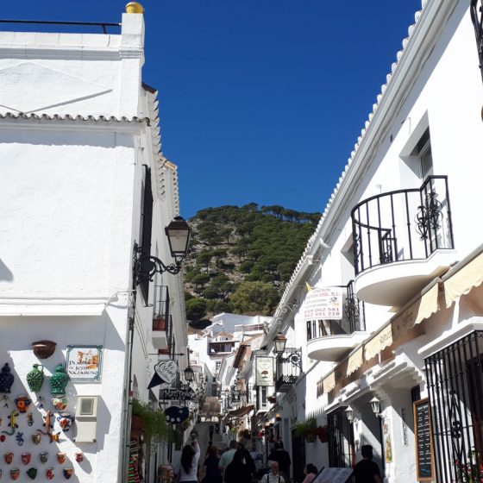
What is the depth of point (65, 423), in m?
8.242
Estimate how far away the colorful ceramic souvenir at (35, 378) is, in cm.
833.6
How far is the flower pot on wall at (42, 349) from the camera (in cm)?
845.3
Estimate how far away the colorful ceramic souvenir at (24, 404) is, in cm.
828.1
